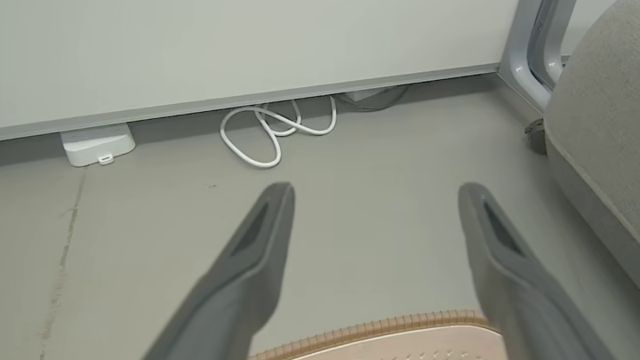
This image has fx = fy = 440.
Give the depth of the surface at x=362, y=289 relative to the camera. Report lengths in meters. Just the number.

0.542

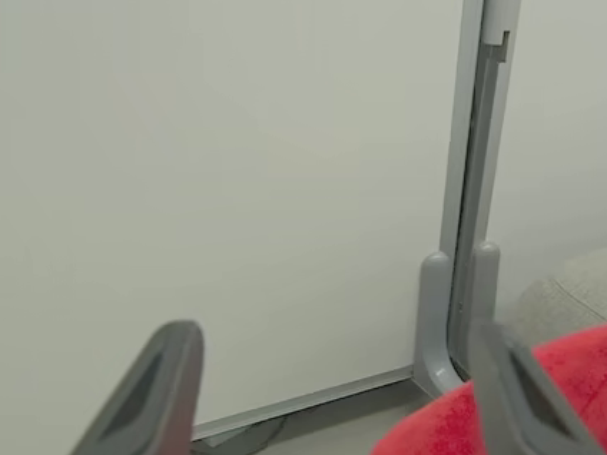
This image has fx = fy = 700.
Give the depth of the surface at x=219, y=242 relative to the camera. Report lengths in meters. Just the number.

0.736

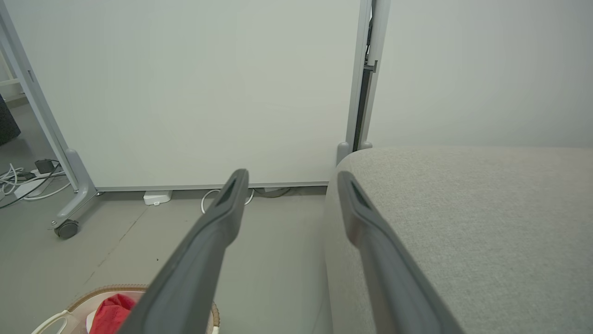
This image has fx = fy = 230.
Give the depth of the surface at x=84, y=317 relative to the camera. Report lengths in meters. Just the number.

0.399

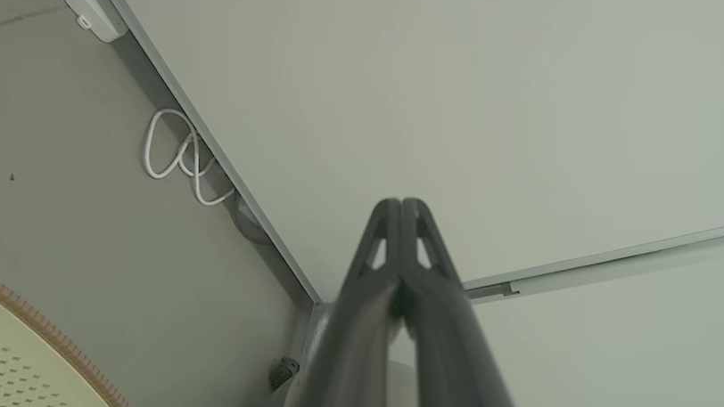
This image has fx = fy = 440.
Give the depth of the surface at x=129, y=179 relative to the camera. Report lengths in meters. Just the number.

0.706

